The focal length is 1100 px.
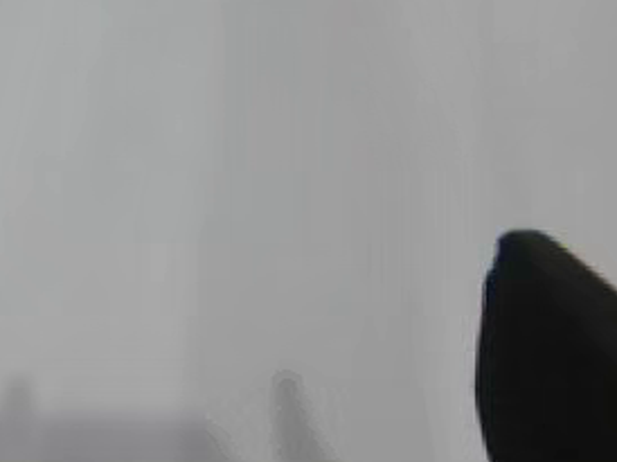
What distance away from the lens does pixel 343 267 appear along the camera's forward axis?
31.0cm

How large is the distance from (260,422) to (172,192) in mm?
70

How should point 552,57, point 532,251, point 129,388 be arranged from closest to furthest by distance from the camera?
point 532,251 < point 129,388 < point 552,57

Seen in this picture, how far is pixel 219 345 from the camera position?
0.971 ft

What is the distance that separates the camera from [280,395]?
11.48 inches

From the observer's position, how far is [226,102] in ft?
1.090

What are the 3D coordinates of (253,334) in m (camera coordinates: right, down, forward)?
(-0.015, 0.027, 0.299)

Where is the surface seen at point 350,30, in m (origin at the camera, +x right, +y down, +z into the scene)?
(0.014, -0.064, 0.349)

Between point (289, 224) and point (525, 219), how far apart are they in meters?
0.067

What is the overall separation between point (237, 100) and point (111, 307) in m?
0.076

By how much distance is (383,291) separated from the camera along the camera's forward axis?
1.012 feet

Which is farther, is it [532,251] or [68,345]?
[68,345]

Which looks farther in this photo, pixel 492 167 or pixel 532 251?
pixel 492 167

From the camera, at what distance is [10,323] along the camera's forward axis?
293 millimetres

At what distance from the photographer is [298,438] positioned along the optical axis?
0.287 m

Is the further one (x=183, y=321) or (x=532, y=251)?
(x=183, y=321)

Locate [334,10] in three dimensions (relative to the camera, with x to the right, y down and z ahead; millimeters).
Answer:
(9, -71, 353)

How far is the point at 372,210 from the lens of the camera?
320mm

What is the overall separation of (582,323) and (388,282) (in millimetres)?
209

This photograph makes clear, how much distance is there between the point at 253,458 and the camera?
0.284 meters

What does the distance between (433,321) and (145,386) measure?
0.079 m

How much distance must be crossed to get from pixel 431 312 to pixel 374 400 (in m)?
0.030

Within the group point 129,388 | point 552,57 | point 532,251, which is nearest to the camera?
point 532,251
